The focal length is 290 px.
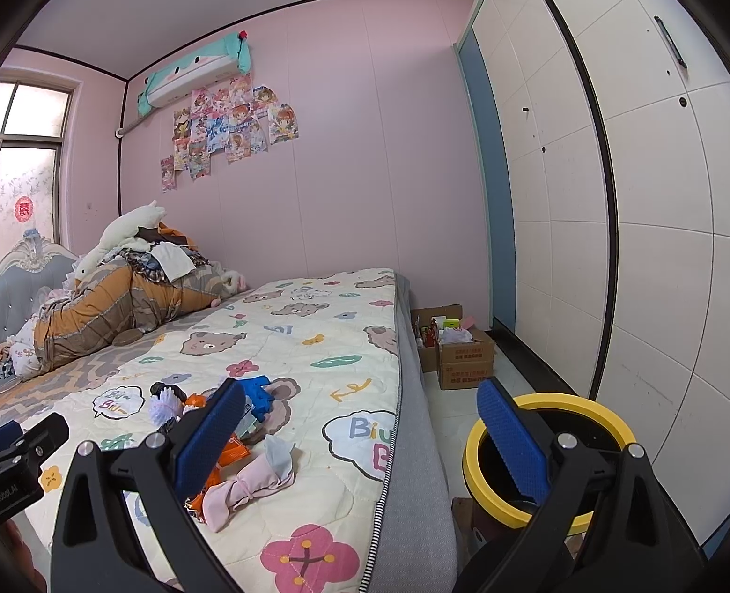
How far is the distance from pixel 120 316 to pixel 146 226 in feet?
2.154

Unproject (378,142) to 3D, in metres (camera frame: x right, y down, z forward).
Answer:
(0.086, -0.989, 1.664)

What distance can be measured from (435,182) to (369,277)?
773 mm

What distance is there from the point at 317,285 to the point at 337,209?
0.552 m

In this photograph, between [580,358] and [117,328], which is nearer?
[580,358]

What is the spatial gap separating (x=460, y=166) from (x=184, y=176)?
6.677 feet

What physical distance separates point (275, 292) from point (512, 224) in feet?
4.499

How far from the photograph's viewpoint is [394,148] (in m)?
1.666

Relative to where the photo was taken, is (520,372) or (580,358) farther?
(520,372)

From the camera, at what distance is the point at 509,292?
1531 mm

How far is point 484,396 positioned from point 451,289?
1.839 m

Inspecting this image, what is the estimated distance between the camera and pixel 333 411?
0.422 meters

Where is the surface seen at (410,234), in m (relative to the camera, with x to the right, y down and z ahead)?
(0.291, -0.397, 1.799)

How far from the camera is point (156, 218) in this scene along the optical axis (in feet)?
4.781

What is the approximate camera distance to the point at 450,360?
1374 mm

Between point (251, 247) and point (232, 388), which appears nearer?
point (232, 388)

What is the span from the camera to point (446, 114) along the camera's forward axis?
5.168 ft

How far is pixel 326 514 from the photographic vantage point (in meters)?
0.225

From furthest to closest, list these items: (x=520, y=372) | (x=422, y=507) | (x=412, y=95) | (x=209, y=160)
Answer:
(x=209, y=160) → (x=412, y=95) → (x=520, y=372) → (x=422, y=507)

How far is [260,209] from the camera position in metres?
1.820

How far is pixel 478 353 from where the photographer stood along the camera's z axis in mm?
1345

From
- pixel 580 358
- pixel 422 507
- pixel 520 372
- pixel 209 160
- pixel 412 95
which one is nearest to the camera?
pixel 422 507

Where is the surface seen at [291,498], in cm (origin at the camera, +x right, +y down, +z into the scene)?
(-7.9, 22.1, 25.0)
